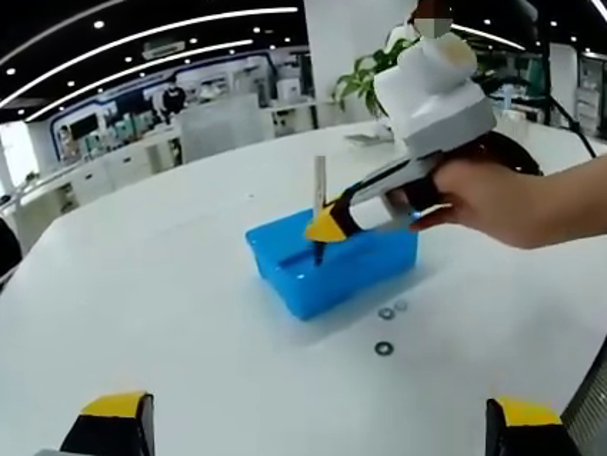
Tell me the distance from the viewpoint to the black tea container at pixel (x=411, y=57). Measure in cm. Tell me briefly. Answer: No black tea container in view, so I can't say.
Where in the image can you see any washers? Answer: (x=384, y=348)
